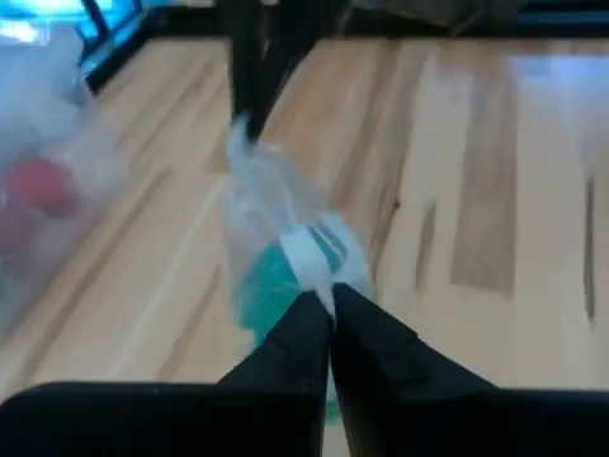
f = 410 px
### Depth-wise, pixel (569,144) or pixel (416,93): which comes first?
pixel (569,144)

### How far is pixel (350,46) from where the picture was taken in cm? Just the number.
57

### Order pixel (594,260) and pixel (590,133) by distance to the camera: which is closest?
pixel (594,260)

